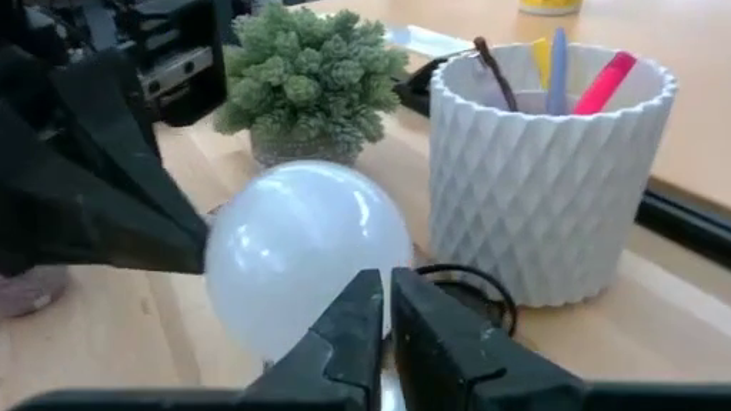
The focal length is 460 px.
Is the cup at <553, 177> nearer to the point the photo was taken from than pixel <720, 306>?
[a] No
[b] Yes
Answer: [b]
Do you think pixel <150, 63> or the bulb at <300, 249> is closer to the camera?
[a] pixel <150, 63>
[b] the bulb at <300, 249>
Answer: [b]
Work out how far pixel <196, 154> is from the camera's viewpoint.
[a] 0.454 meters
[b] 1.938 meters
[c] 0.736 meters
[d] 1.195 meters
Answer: [a]
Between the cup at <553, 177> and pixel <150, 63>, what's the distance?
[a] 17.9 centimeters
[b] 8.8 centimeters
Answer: [a]
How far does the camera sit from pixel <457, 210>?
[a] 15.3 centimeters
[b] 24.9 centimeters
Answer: [b]
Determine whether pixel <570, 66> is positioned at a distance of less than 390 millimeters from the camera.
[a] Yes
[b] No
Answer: [a]
